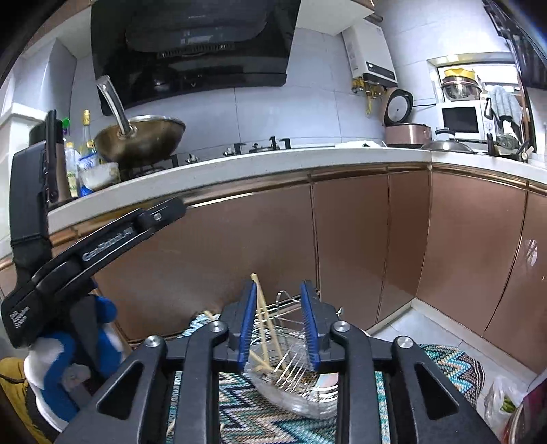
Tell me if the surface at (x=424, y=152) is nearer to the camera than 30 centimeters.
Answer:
No
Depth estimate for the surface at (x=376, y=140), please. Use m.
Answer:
About 1.211 meters
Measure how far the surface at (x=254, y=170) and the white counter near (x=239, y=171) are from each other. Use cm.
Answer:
About 3.1 centimeters
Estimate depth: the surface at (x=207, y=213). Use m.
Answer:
About 0.409 meters
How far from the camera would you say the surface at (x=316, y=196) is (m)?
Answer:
About 0.497 meters
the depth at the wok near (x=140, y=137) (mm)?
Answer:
About 438 millimeters
